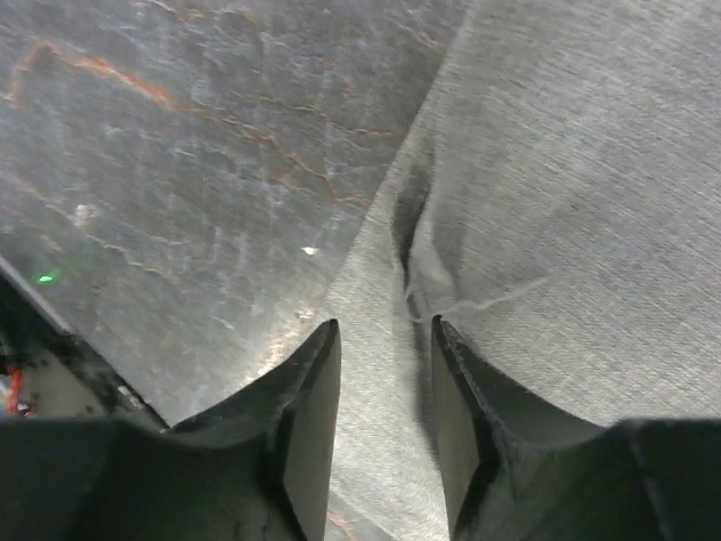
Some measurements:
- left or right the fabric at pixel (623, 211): right
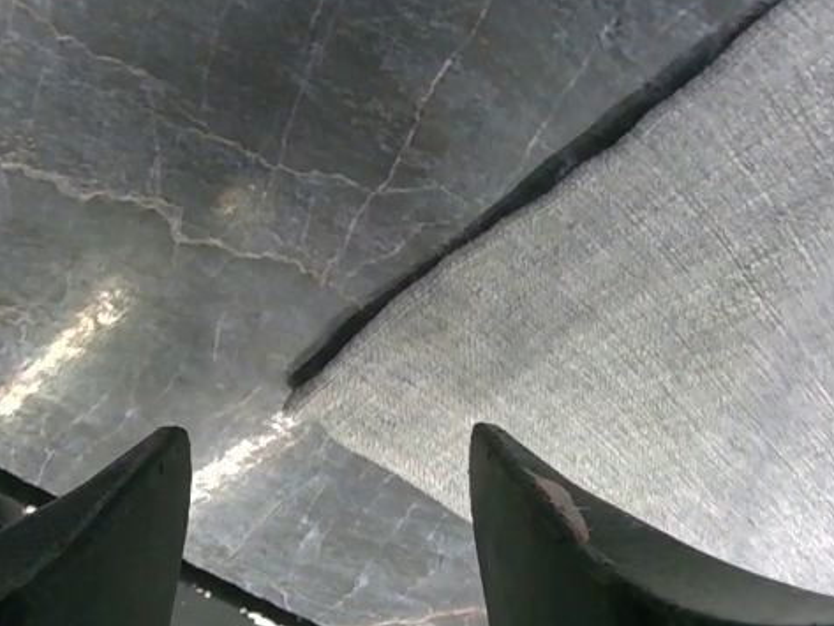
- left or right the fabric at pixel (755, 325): right
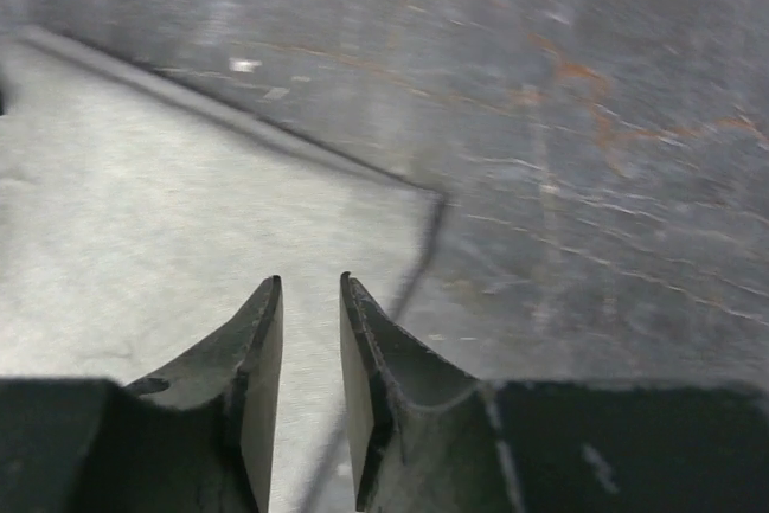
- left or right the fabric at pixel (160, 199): left
